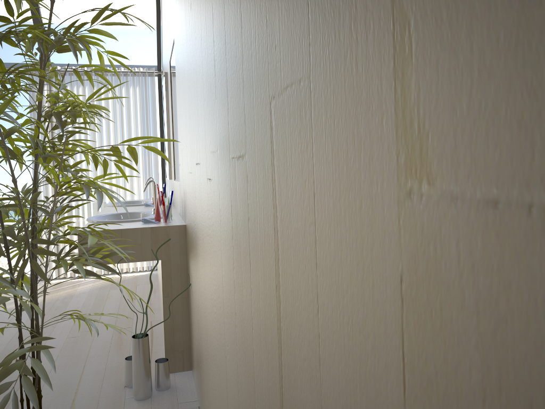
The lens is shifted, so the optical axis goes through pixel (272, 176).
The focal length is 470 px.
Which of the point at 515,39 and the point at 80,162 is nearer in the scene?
the point at 515,39

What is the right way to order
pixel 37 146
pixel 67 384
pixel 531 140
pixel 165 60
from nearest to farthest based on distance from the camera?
pixel 531 140 → pixel 37 146 → pixel 67 384 → pixel 165 60

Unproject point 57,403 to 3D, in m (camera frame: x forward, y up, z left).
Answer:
(2.18, -1.06, 1.00)

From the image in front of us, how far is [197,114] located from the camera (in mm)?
1681

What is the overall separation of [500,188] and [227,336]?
1.06 meters

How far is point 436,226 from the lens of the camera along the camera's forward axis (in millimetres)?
301

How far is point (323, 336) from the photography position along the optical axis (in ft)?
1.68

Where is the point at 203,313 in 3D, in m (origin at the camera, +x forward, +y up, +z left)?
(1.76, -0.51, 0.26)

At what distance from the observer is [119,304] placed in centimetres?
375

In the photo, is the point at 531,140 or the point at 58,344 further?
the point at 58,344

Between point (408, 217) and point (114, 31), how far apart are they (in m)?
15.7

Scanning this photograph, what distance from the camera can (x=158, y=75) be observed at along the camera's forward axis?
4.93 meters

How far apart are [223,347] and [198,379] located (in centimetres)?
95

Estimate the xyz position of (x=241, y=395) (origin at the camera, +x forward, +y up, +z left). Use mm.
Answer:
(1027, -478, 67)

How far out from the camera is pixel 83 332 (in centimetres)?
314

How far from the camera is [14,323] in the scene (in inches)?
49.4

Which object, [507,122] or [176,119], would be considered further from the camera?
[176,119]

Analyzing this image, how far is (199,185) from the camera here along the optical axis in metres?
1.71

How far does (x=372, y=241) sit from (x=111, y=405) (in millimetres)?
2182

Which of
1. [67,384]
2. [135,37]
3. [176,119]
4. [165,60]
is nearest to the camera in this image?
[67,384]

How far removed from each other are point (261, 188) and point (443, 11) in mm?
512

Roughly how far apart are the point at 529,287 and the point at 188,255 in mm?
2244

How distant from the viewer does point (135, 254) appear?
241cm
